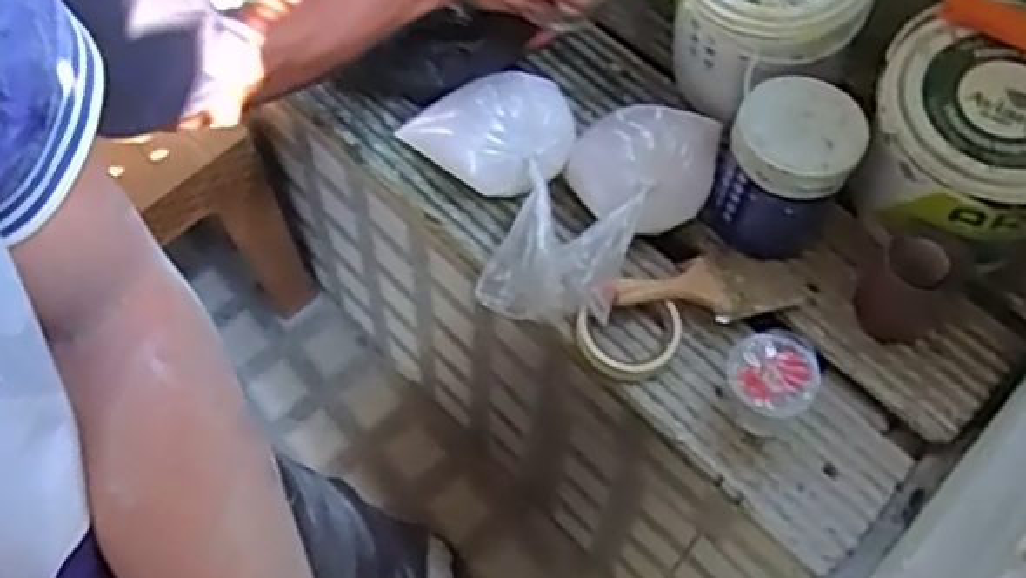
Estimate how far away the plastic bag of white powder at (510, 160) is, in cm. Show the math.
Edges: (479, 79), (600, 320)
True size ≈ 26.1 cm
Size in pixels = √((600 − 479)² + (320 − 79)²) = 270 px
Focal length ≈ 1040 px
Depth = focal length × true size ÷ size in pixels = 1040 × 26.1 ÷ 270 = 100.5 cm
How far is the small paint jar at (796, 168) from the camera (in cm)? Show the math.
Edges: (829, 82), (743, 254)
True size ≈ 17.8 cm
Size in pixels = √((829 − 743)² + (254 − 82)²) = 192 px
Depth = focal length × true size ÷ size in pixels = 1040 × 17.8 ÷ 192 = 96.4 cm
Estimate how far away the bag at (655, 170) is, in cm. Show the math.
Edges: (563, 169), (715, 169)
True size ≈ 14.7 cm
Size in pixels = 715 − 563 = 152 px
Depth = focal length × true size ÷ size in pixels = 1040 × 14.7 ÷ 152 = 100.6 cm
